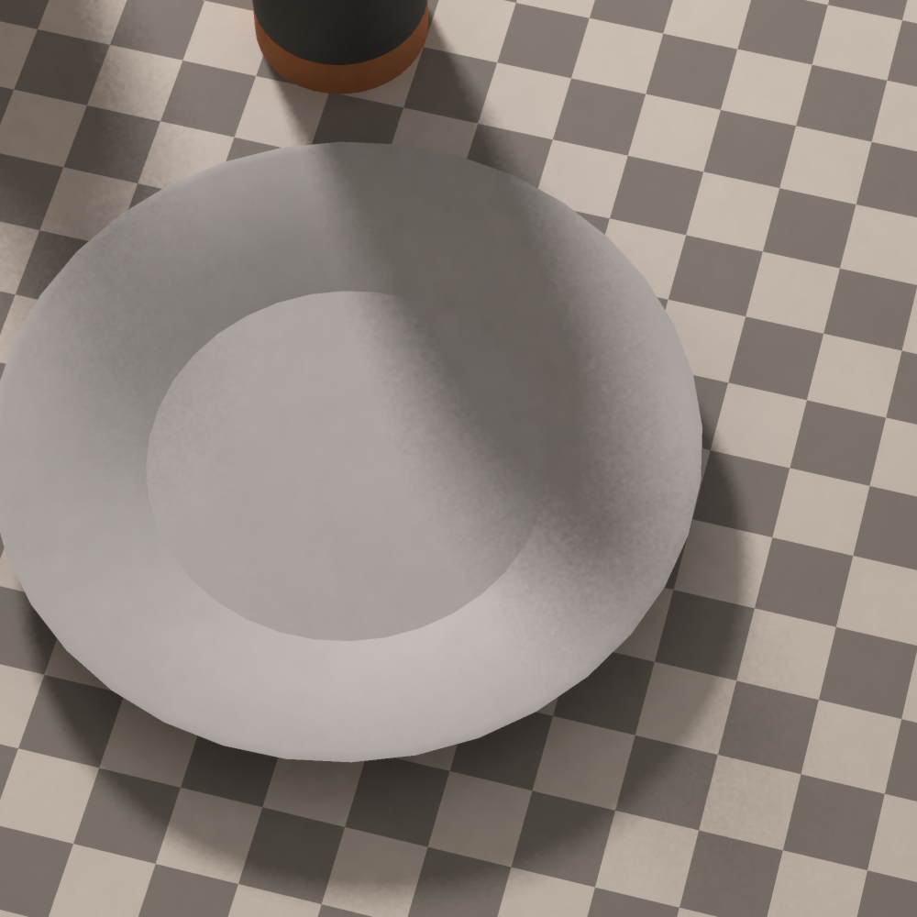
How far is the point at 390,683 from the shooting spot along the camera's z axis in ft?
3.285

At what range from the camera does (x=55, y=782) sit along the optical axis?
99.9 cm

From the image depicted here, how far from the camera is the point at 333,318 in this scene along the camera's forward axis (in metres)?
1.066

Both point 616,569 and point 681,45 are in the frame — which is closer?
point 616,569

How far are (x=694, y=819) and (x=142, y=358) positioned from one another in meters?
0.208

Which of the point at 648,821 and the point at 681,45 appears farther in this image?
the point at 681,45

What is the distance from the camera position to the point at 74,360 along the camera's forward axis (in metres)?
1.049

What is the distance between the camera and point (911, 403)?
1.056 metres

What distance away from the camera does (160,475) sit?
1.041m

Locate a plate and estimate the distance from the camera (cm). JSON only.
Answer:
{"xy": [347, 451], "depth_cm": 104.5}

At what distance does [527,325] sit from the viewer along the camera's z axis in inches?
41.74

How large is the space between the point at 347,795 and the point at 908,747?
153 millimetres

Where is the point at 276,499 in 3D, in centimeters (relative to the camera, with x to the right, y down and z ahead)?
(-5.1, 1.1, 103.7)

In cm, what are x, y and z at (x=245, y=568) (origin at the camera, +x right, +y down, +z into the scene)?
(-5.9, 3.1, 102.6)

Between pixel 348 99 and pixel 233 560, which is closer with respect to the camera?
pixel 233 560

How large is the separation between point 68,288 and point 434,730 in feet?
0.573

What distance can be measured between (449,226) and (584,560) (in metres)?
0.115

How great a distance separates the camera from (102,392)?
1.048m
